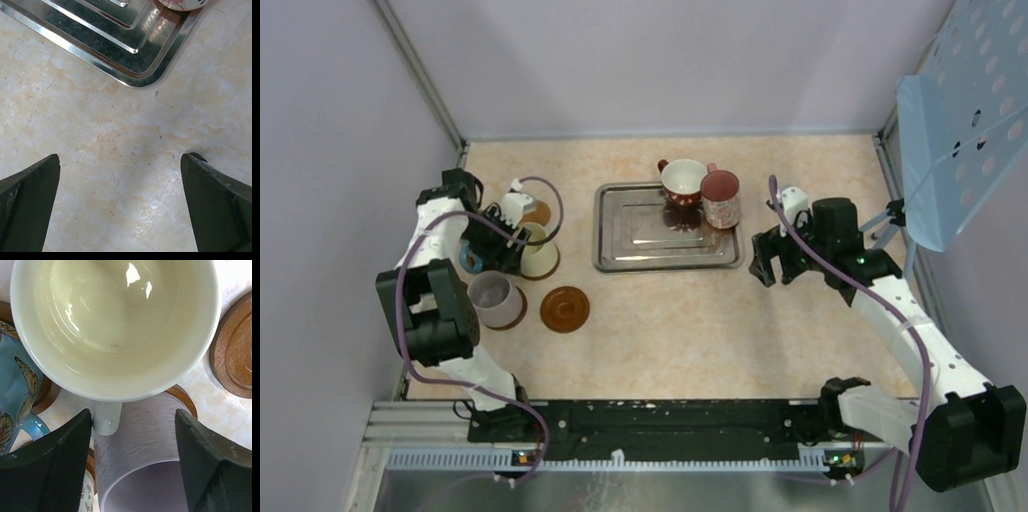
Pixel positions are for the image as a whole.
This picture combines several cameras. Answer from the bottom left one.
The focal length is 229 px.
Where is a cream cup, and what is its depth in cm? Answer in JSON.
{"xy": [117, 327], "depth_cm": 18.2}
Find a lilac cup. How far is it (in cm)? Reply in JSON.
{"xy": [138, 438], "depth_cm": 16.5}
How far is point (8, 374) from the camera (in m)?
0.138
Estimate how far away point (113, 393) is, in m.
0.119
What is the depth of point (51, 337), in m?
0.121
